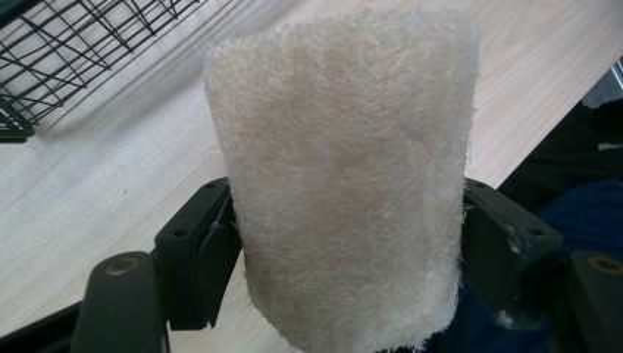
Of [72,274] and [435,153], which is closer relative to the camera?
[435,153]

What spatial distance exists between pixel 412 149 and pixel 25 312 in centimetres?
19.9

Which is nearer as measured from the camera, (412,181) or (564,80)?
(412,181)

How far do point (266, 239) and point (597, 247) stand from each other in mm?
320

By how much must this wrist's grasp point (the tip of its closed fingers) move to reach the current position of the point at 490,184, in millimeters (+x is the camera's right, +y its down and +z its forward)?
(114, -2, 107)

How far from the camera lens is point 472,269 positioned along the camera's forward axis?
0.273 feet

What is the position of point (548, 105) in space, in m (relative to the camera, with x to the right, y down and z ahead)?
(0.169, -0.051, 0.225)

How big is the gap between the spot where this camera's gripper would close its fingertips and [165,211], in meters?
0.102

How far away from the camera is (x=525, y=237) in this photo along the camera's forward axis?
6.6cm

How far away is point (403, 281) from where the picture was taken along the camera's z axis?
72mm

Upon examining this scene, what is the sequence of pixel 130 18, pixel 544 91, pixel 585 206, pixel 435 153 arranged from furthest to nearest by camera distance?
pixel 585 206
pixel 544 91
pixel 130 18
pixel 435 153

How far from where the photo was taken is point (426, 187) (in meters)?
0.065

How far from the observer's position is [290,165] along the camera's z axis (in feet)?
0.208

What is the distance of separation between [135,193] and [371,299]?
0.455ft

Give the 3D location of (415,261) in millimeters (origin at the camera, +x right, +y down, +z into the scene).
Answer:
(23, 19, 71)

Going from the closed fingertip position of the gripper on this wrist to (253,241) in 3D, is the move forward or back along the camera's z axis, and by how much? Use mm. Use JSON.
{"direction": "back", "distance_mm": 39}

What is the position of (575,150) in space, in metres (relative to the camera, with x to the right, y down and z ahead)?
(0.243, -0.024, 0.292)

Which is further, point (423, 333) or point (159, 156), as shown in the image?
point (159, 156)

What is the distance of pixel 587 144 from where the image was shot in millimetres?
297

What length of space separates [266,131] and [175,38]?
128 millimetres

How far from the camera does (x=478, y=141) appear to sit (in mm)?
214

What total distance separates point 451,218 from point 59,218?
0.176 meters

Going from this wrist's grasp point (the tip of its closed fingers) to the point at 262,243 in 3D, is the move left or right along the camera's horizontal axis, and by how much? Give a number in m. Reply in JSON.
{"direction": "left", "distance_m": 0.021}

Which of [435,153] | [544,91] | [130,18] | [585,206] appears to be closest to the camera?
[435,153]

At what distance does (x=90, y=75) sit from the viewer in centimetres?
15.1

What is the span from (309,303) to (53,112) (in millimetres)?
154

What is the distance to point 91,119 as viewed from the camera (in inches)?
6.03
